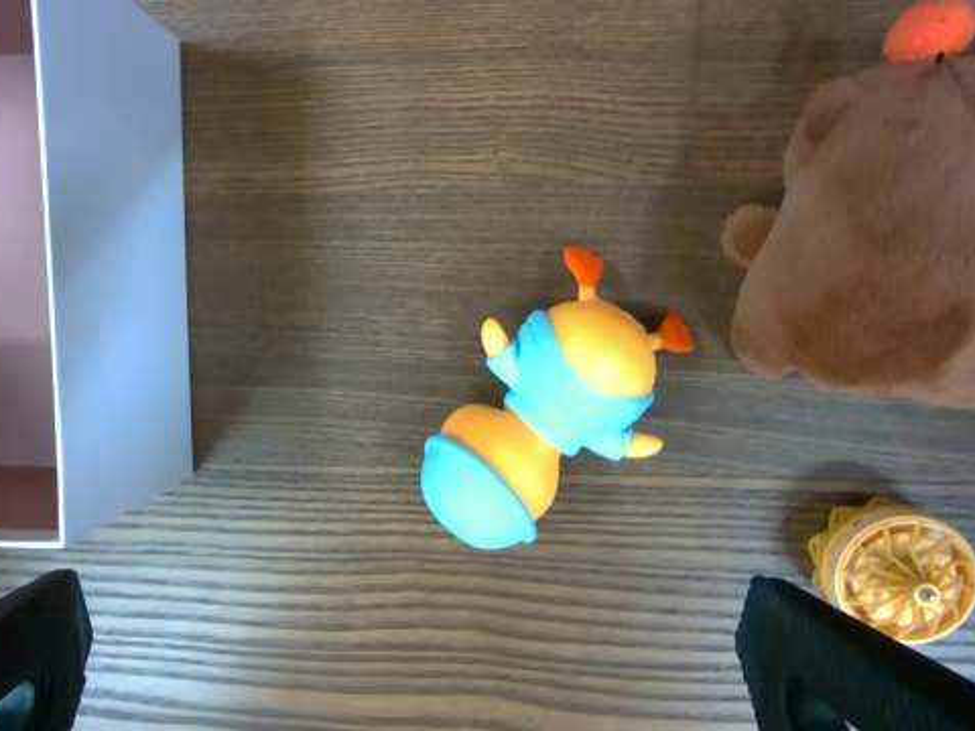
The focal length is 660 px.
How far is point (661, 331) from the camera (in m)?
0.26
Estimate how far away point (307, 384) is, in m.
0.29
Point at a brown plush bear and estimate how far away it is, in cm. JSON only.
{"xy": [904, 301], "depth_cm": 18.3}
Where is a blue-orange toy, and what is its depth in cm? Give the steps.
Location: (575, 366)
Endpoints: (433, 511), (640, 325)
Apparent size = sqrt((640 - 433)^2 + (511 - 325)^2) = 278 px
Actual size: about 10.1 cm
Depth = focal length * actual size / apparent size = 660 * 10.1 / 278 = 24.0 cm
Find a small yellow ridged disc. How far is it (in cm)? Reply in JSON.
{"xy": [896, 565], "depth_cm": 24.1}
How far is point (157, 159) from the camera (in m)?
0.26
